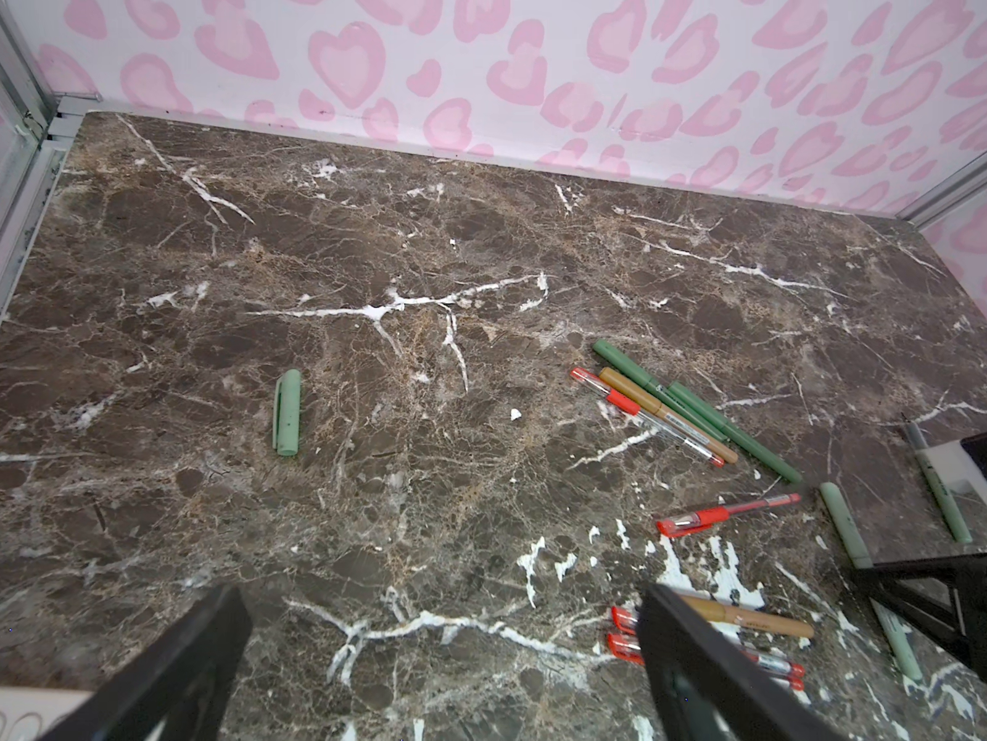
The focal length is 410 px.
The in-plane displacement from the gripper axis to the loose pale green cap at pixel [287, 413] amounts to 10.7 cm to the left and 6.8 cm down.
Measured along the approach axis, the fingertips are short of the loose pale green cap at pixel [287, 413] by 18.3 cm.
